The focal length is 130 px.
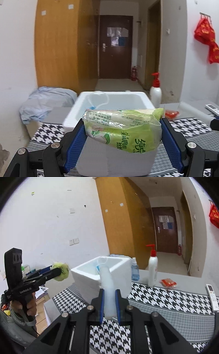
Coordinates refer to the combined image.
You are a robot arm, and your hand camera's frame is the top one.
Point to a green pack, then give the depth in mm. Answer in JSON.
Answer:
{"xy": [122, 129], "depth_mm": 103}

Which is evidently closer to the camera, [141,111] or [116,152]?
[141,111]

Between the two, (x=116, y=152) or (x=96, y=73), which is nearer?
(x=116, y=152)

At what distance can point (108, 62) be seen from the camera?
390.6cm

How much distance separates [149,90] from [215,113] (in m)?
2.543

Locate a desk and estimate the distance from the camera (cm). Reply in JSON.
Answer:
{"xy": [194, 126], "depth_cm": 41.0}

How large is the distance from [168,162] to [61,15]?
1.586m

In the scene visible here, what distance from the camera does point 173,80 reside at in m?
1.599

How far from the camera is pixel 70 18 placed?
1229mm

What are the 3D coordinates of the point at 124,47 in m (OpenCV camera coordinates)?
(0.448, -1.269, 3.757)

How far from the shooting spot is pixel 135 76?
3813 mm

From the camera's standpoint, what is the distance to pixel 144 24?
283.7 cm

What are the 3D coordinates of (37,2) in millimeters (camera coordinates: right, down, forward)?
(-964, -1078, 1130)

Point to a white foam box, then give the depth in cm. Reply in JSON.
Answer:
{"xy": [113, 106], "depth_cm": 35.3}

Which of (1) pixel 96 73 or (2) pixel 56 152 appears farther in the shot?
(1) pixel 96 73

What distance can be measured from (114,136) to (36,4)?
178.9cm

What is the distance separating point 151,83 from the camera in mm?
2932

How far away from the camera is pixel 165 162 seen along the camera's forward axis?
27.7 cm

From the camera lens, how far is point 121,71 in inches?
157.14

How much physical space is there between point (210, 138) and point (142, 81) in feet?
9.754
